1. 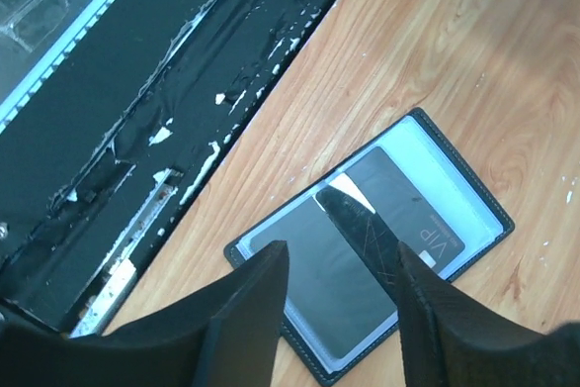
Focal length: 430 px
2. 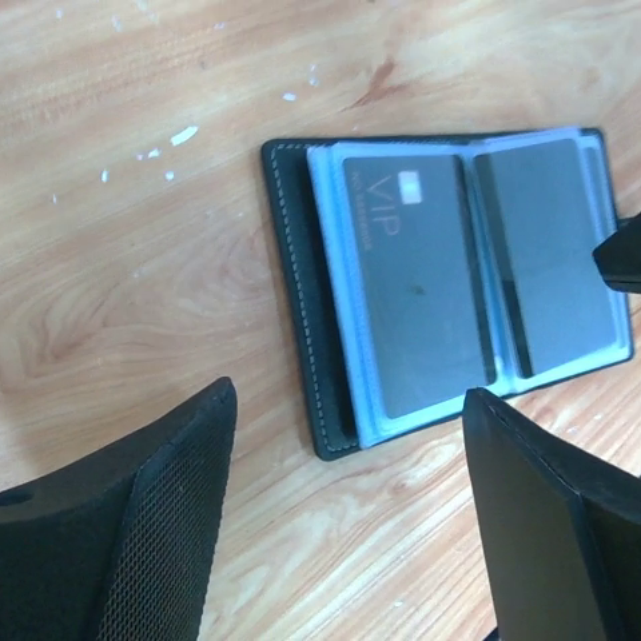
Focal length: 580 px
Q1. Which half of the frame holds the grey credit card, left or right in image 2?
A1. right

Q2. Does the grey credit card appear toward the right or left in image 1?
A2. right

